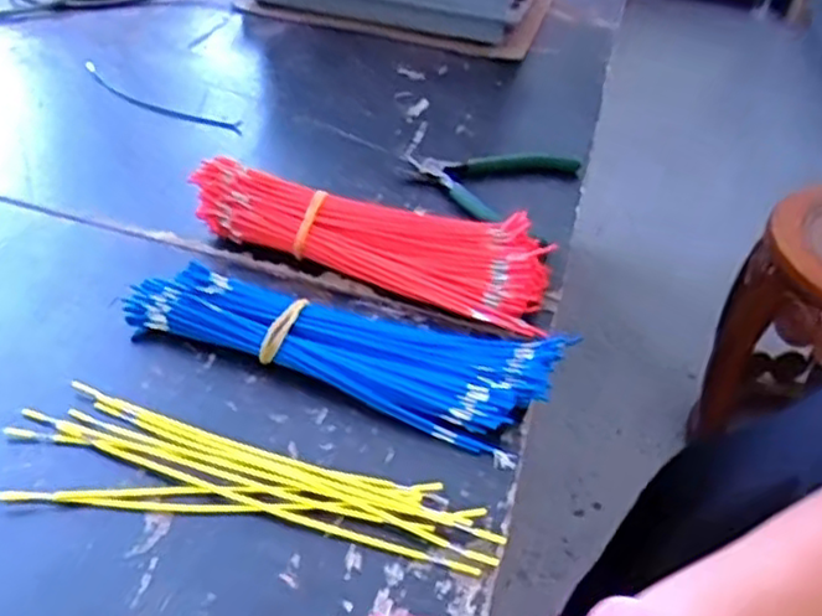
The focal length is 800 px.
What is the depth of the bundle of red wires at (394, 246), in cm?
55.9
